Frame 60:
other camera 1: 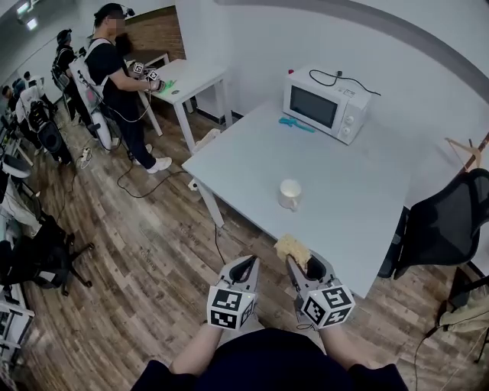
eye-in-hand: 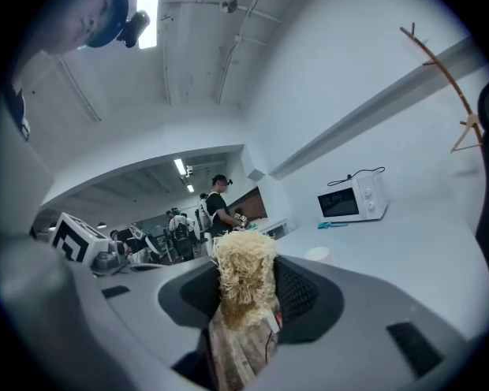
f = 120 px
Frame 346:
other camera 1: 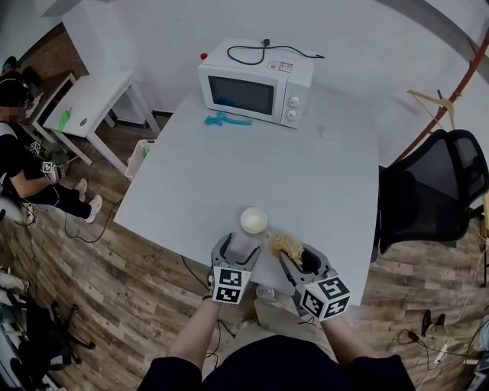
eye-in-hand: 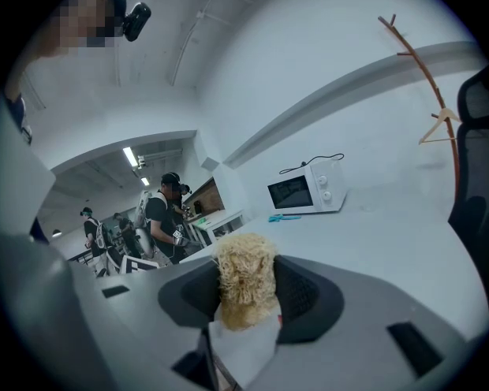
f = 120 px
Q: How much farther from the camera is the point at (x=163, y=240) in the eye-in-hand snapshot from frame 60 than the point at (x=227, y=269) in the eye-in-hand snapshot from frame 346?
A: 3.59 meters.
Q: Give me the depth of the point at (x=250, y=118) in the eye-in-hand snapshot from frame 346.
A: 1.08 meters.
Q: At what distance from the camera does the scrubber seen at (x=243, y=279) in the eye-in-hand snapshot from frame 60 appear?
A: 0.09 meters.
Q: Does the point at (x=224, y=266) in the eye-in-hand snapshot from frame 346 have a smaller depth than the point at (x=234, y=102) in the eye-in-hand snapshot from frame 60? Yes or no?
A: Yes.
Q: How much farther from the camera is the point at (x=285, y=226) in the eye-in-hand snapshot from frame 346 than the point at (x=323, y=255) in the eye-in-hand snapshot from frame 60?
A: 0.29 meters.
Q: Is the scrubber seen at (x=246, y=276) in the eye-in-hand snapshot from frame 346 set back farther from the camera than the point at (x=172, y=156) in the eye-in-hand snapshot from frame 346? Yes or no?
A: No.
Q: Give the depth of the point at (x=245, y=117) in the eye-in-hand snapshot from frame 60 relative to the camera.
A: 2.00 meters.
